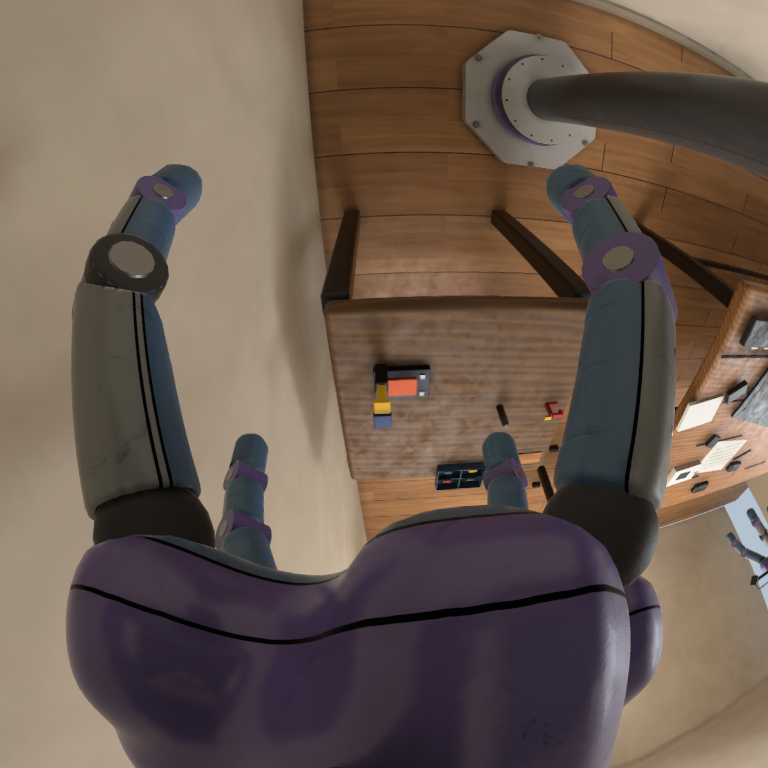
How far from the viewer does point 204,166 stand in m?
0.364

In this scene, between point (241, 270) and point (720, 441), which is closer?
point (241, 270)

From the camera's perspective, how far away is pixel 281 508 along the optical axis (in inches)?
26.50

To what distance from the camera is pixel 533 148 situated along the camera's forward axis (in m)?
1.027

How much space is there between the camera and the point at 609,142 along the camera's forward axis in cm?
100.8

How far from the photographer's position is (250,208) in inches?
21.30

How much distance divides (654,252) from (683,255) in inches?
55.07

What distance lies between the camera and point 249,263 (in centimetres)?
55.2

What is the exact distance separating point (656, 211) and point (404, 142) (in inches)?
44.67

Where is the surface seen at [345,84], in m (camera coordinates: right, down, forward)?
(-0.127, -0.990, 0.923)

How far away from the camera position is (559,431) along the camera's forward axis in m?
2.088

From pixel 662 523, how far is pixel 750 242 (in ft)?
12.212

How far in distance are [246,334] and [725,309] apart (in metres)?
2.462

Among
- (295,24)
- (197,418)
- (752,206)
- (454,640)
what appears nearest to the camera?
(454,640)

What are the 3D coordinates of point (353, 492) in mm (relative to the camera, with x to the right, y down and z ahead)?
(-180, 641, 2095)

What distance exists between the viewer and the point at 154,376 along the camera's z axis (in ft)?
0.197

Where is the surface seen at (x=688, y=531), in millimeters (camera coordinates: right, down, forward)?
(4068, 1970, 3414)

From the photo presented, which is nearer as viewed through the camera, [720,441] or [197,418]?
[197,418]

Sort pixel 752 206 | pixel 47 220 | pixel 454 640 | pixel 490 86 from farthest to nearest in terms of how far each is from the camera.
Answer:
1. pixel 752 206
2. pixel 490 86
3. pixel 47 220
4. pixel 454 640

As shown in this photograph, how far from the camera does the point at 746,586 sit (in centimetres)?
256.6

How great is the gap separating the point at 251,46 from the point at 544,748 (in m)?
0.800

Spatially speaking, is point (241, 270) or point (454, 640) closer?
point (454, 640)

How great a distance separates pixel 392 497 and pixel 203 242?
7.662 ft
